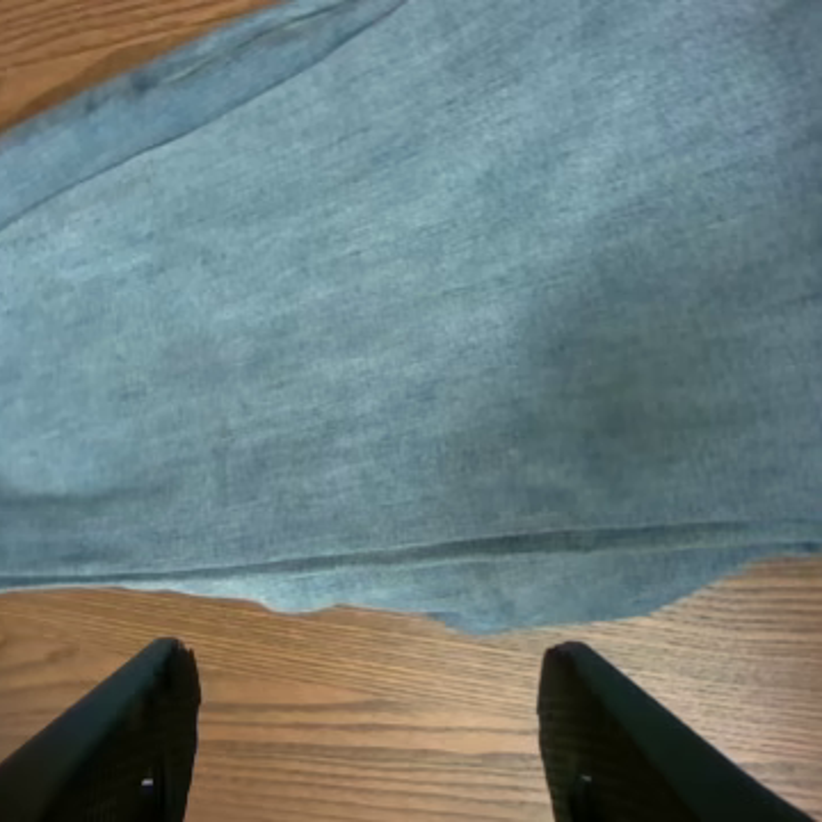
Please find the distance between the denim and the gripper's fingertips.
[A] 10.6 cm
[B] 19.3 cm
[B]

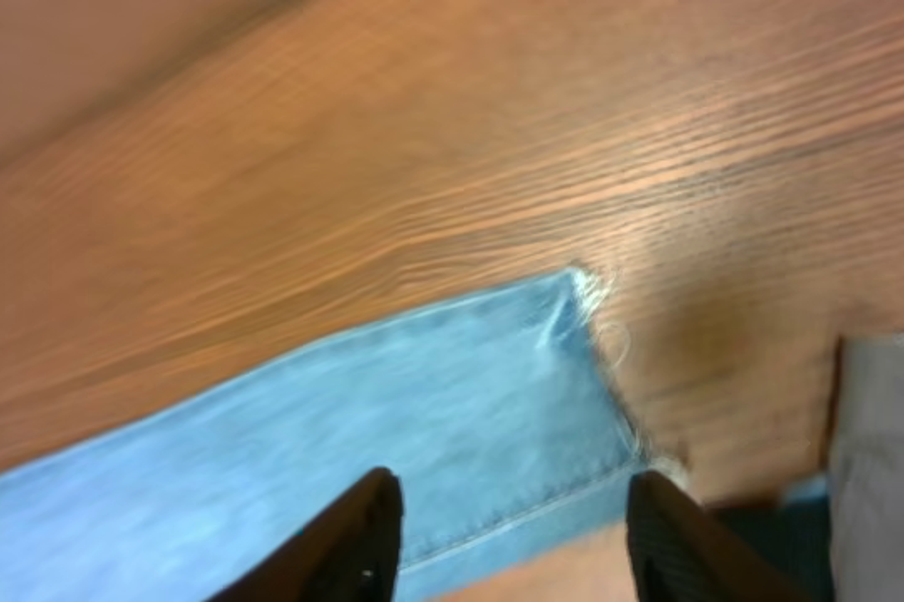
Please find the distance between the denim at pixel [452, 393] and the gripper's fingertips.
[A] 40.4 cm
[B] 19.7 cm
[B]

